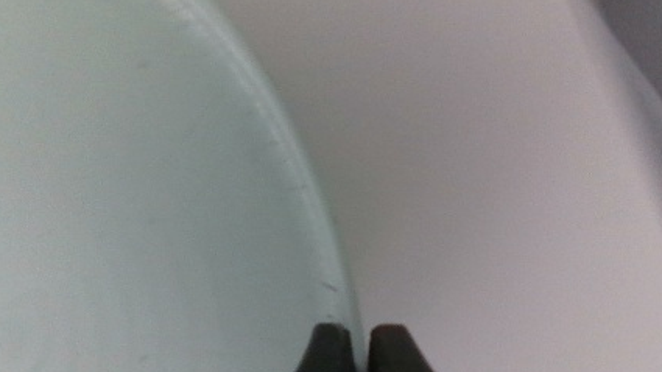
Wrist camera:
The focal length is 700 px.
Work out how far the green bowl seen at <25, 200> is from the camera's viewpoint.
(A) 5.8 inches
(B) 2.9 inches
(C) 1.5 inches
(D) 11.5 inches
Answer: (A) 5.8 inches
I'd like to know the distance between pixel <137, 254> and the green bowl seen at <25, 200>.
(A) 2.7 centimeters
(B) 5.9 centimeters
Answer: (A) 2.7 centimeters
